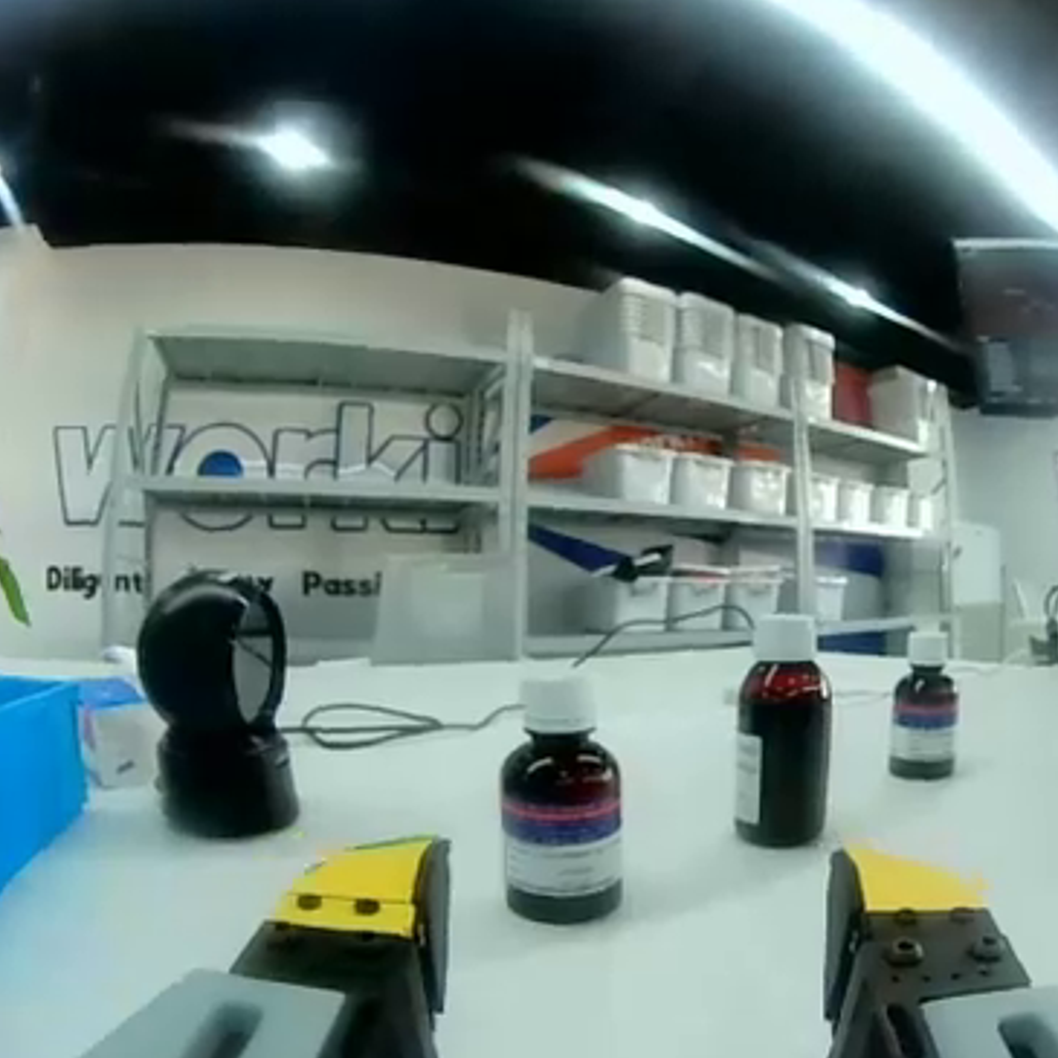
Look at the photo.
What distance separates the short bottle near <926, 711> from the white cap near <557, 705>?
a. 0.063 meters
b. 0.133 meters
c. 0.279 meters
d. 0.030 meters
c. 0.279 meters
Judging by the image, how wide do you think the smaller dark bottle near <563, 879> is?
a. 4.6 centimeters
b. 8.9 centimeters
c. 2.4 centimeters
a. 4.6 centimeters
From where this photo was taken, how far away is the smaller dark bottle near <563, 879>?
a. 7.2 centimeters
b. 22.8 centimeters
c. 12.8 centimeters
b. 22.8 centimeters
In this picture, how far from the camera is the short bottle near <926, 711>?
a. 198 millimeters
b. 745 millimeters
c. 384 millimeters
c. 384 millimeters
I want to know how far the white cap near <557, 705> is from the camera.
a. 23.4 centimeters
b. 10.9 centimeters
a. 23.4 centimeters
